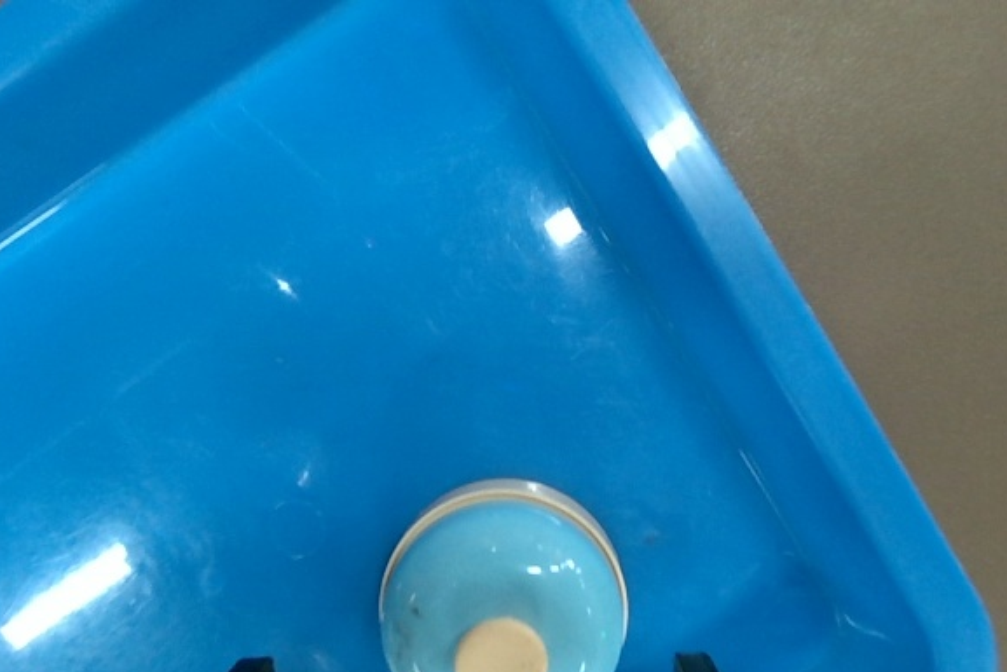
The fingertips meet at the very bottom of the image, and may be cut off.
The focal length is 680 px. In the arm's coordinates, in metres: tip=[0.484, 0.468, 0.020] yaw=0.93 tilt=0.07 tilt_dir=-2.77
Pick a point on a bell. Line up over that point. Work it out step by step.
Bell: at (503, 613)
Spot straight below the gripper: (474, 667)
Offset right in the picture ≈ 0.008 m
Offset up in the picture ≈ 0.019 m
Picture right, in the arm's axes = (cos(yaw), sin(yaw)) = (cos(0.93), sin(0.93)) = (0.598, 0.802)
Picture up, in the arm's axes = (-sin(yaw), cos(yaw)) = (-0.802, 0.598)
Move = offset right * picture right + offset up * picture up = 0.008 * (0.598, 0.802) + 0.019 * (-0.802, 0.598) = (-0.010, 0.018) m
Target = tip + move = (0.484, 0.468) + (-0.010, 0.018) = (0.474, 0.486) m
Distance to move = sqrt((-0.010)^2 + 0.018^2) = 0.021 m
Lined up before the move (within 0.02 m)? 0.021 >= 0.02, so no
